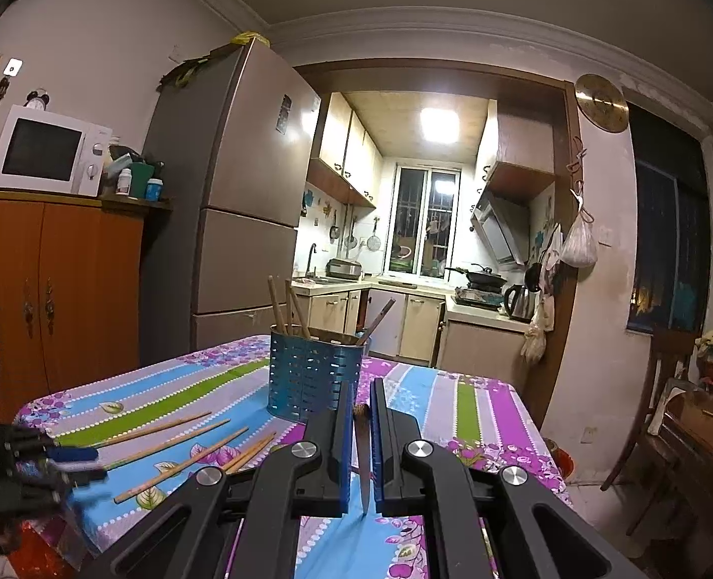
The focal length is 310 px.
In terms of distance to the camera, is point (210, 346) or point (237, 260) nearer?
point (210, 346)

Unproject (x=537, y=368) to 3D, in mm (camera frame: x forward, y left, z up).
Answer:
(1360, -931, -396)

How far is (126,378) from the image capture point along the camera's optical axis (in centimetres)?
45.4

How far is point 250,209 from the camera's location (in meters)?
1.067

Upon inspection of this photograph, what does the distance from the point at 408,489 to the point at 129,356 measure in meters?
1.179

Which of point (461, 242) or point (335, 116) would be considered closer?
point (335, 116)

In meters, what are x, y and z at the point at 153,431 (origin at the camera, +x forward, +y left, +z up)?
(0.326, 0.281, -0.190)

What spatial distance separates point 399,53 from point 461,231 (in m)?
2.387

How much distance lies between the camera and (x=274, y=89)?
1011 mm

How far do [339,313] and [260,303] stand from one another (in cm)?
119.1

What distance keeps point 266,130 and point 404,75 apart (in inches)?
36.26

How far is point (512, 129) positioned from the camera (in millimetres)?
1452

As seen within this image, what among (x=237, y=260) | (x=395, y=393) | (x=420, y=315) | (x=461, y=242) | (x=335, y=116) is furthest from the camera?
(x=461, y=242)

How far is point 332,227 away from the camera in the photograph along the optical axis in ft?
11.055

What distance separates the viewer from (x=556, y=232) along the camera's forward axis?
1276 millimetres

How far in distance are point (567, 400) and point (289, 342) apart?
140.6cm

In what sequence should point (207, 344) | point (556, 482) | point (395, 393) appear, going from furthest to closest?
1. point (207, 344)
2. point (395, 393)
3. point (556, 482)

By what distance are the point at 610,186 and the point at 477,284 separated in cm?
124.5

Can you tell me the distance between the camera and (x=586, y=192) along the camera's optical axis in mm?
1115

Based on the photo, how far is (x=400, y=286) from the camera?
3.250m

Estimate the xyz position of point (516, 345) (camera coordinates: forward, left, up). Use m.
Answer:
(1.492, -0.857, -0.291)

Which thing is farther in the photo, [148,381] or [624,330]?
[624,330]

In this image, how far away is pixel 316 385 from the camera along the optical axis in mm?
436
